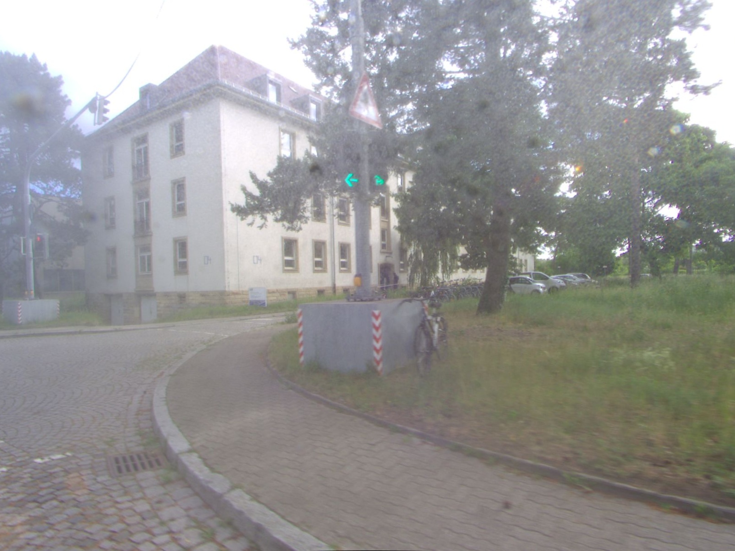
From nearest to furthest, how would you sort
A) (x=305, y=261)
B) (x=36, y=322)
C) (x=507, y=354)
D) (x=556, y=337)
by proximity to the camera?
1. (x=507, y=354)
2. (x=556, y=337)
3. (x=36, y=322)
4. (x=305, y=261)

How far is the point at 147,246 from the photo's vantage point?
3036cm

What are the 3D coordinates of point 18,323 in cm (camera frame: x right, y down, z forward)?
(-1341, 177, 1729)

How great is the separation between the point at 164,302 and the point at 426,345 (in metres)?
26.2

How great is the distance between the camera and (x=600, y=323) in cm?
1012

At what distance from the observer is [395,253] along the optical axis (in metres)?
40.9

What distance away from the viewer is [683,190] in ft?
127

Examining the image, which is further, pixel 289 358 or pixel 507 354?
pixel 289 358

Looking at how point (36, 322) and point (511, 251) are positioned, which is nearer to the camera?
point (511, 251)

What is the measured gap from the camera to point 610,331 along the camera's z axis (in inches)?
369

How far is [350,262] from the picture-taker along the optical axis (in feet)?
115

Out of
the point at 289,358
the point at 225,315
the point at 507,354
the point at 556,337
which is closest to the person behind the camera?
the point at 507,354

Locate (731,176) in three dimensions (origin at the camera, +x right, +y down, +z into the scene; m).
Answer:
(30.53, -7.97, 38.00)

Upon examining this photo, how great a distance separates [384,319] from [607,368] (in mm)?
2870

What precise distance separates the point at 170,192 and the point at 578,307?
24944mm

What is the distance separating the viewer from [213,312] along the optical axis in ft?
70.3

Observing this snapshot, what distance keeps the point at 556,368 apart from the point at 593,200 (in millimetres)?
49069

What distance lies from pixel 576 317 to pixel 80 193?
4101 cm

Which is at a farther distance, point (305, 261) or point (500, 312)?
point (305, 261)

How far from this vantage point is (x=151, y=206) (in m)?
29.6

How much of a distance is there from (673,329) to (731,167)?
37340mm

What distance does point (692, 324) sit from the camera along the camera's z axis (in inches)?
437

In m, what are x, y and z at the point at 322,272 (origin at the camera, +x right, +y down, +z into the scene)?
(-3.21, -0.20, 32.36)
